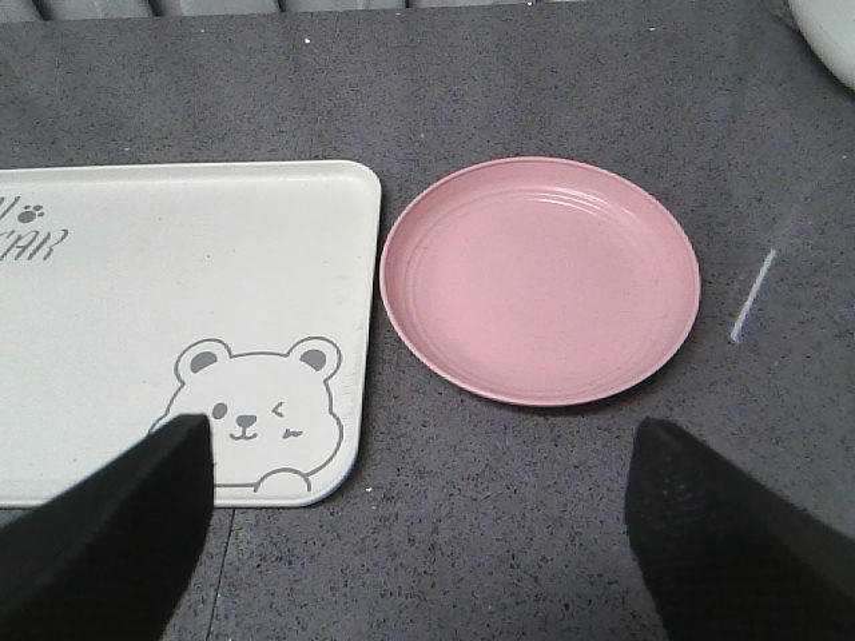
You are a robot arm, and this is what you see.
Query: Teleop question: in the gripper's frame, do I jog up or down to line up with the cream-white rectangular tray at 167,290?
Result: down
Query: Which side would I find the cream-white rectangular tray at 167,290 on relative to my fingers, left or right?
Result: left
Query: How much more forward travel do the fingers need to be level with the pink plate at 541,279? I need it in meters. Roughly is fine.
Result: 0.32
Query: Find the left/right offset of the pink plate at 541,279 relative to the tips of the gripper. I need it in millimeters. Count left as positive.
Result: -80
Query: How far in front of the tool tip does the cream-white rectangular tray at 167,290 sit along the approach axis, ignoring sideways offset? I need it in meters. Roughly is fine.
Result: 0.33
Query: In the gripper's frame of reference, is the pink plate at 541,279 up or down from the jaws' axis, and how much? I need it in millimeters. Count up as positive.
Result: -76
